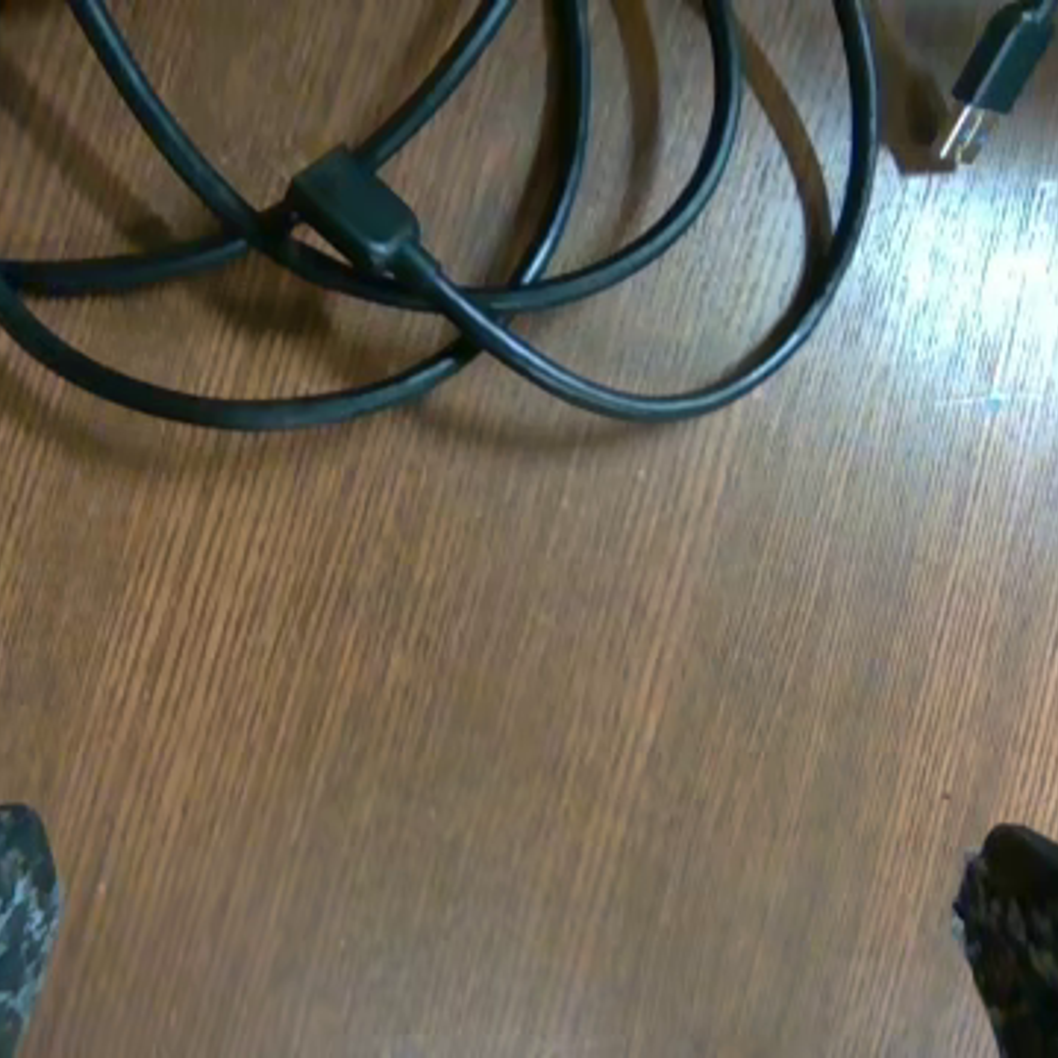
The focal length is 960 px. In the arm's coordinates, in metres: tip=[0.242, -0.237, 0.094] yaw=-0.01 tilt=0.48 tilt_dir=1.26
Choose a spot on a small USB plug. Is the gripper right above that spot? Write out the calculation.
Small USB plug: at (1003, 69)
Going straight down, the gripper lands at: (446, 691)
Gap right in the image ≈ 0.122 m
Gap up in the image ≈ 0.138 m
Image right, in the arm's axes = (cos(yaw), sin(yaw)) = (cos(-0.01), sin(-0.01)) = (1.000, -0.010)
Image up, in the arm's axes = (-sin(yaw), cos(yaw)) = (0.010, 1.000)
Move = gap right * image right + gap up * image up = 0.122 * (1.000, -0.010) + 0.138 * (0.010, 1.000) = (0.123, 0.137) m
Goal = tip + move = (0.242, -0.237) + (0.123, 0.137) = (0.365, -0.100) m
Distance to move = sqrt(0.123^2 + 0.137^2) = 0.184 m
Lined up (within 0.02 m)? 0.184 >= 0.02, so no
